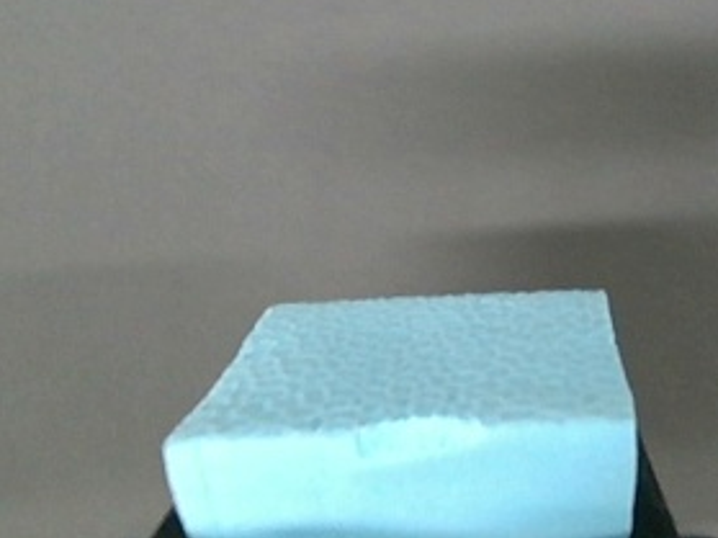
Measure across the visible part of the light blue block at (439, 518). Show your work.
Physical size: about 5.7 cm
Opposite edges: (181, 518), (629, 518)
Size in the image = 629 - 181 = 448 px
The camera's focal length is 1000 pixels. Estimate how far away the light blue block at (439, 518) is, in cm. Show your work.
Distance from the camera = focal length * physical size / size in the image = 1000 * 5.7 / 448 = 12.7 cm
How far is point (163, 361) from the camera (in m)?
0.30
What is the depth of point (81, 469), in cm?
30.5
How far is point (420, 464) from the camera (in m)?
0.13
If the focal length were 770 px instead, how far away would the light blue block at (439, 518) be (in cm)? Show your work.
Distance from the camera = focal length * physical size / size in the image = 770 * 5.7 / 448 = 9.8 cm
